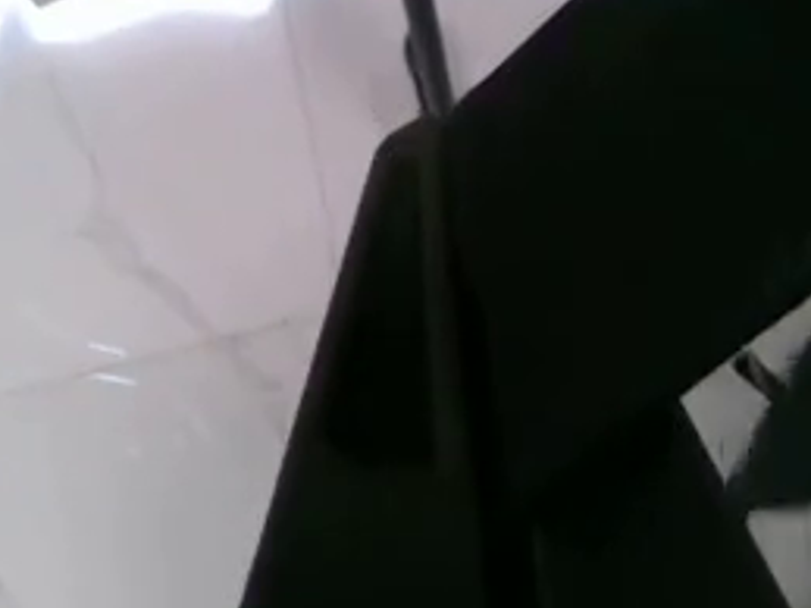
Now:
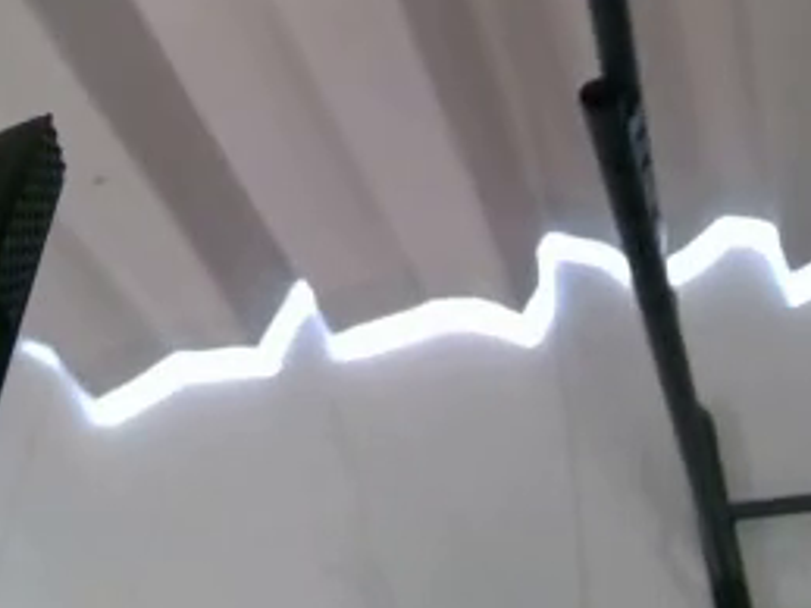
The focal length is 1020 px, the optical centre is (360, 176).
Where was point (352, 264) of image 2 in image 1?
out of view
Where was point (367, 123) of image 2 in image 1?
out of view
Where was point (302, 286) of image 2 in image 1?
out of view
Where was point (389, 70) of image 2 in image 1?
out of view
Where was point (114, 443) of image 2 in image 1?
out of view
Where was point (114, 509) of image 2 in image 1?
out of view
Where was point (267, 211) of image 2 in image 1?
out of view
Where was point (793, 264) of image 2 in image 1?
out of view
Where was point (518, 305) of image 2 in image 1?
out of view
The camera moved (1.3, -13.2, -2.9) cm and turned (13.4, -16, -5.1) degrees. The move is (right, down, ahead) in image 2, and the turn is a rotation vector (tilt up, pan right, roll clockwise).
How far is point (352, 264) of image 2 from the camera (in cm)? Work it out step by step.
In image 1: out of view, so can't triangulate
Estimated depth ≈ 134.7 cm
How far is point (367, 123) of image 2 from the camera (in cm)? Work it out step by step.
In image 1: out of view, so can't triangulate
Estimated depth ≈ 115.8 cm
